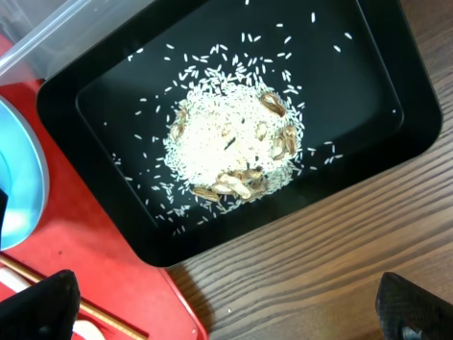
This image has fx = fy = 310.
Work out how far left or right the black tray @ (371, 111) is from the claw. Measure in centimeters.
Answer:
11.8 centimeters right.
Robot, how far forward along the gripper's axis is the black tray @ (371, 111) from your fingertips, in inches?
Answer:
7.2 inches from the fingertips.
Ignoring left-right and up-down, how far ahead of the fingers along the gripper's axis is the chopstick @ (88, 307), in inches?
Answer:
7.4 inches.
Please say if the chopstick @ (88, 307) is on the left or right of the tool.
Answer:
Confirmed: left.
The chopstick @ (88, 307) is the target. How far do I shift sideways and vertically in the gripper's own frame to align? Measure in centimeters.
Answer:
It's 16.2 centimeters left and 22.1 centimeters down.
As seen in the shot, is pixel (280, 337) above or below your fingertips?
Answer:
In the shot, pixel (280, 337) is below the fingertips.
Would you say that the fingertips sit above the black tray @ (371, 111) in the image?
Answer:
No.
